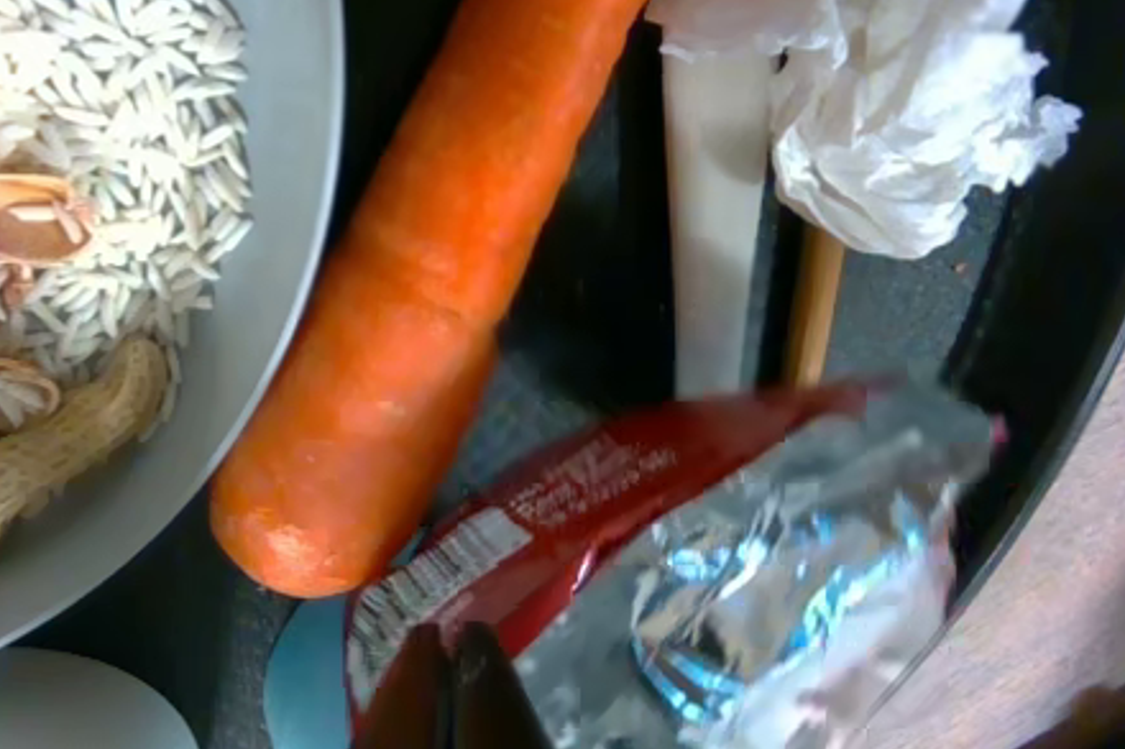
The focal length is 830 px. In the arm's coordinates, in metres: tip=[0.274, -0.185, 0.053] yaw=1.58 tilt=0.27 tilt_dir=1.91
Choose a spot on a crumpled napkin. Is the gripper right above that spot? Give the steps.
Crumpled napkin: at (908, 65)
Where the gripper would land: (391, 506)
Offset right in the image ≈ 0.079 m
Offset up in the image ≈ 0.065 m
Image right, in the arm's axes = (cos(yaw), sin(yaw)) = (cos(1.58), sin(1.58)) = (-0.009, 1.000)
Image up, in the arm's axes = (-sin(yaw), cos(yaw)) = (-1.000, -0.009)
Move = offset right * image right + offset up * image up = 0.079 * (-0.009, 1.000) + 0.065 * (-1.000, -0.009) = (-0.066, 0.078) m
Goal = tip + move = (0.274, -0.185) + (-0.066, 0.078) = (0.208, -0.107) m
Distance to move = sqrt((-0.066)^2 + 0.078^2) = 0.102 m
Lined up (within 0.02 m)? 0.102 >= 0.02, so no
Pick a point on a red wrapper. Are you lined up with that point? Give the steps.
Red wrapper: at (714, 561)
Where the gripper would land: (391, 506)
Offset right in the image ≈ 0.036 m
Offset up in the image ≈ 0.006 m, after correcting for the viewing angle (in raw pixels, the point is below the landing spot)
Image right, in the arm's axes = (cos(yaw), sin(yaw)) = (cos(1.58), sin(1.58)) = (-0.009, 1.000)
Image up, in the arm's axes = (-sin(yaw), cos(yaw)) = (-1.000, -0.009)
Move = offset right * image right + offset up * image up = 0.036 * (-0.009, 1.000) + 0.006 * (-1.000, -0.009) = (-0.006, 0.036) m
Goal = tip + move = (0.274, -0.185) + (-0.006, 0.036) = (0.268, -0.149) m
Distance to move = sqrt((-0.006)^2 + 0.036^2) = 0.036 m
Lined up (within 0.02 m)? 0.036 >= 0.02, so no
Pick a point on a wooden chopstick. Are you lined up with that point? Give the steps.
Wooden chopstick: at (814, 308)
Where the gripper would land: (391, 506)
Offset right in the image ≈ 0.087 m
Offset up in the image ≈ 0.020 m
Image right, in the arm's axes = (cos(yaw), sin(yaw)) = (cos(1.58), sin(1.58)) = (-0.009, 1.000)
Image up, in the arm's axes = (-sin(yaw), cos(yaw)) = (-1.000, -0.009)
Move = offset right * image right + offset up * image up = 0.087 * (-0.009, 1.000) + 0.020 * (-1.000, -0.009) = (-0.021, 0.087) m
Goal = tip + move = (0.274, -0.185) + (-0.021, 0.087) = (0.253, -0.098) m
Distance to move = sqrt((-0.021)^2 + 0.087^2) = 0.089 m
Lined up (within 0.02 m)? 0.089 >= 0.02, so no
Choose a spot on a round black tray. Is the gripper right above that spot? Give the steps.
Round black tray: at (1108, 167)
Where the gripper would land: (391, 506)
Offset right in the image ≈ 0.145 m
Offset up in the image ≈ 0.047 m
Image right, in the arm's axes = (cos(yaw), sin(yaw)) = (cos(1.58), sin(1.58)) = (-0.009, 1.000)
Image up, in the arm's axes = (-sin(yaw), cos(yaw)) = (-1.000, -0.009)
Move = offset right * image right + offset up * image up = 0.145 * (-0.009, 1.000) + 0.047 * (-1.000, -0.009) = (-0.048, 0.145) m
Goal = tip + move = (0.274, -0.185) + (-0.048, 0.145) = (0.226, -0.040) m
Distance to move = sqrt((-0.048)^2 + 0.145^2) = 0.153 m
Lined up (within 0.02 m)? 0.153 >= 0.02, so no
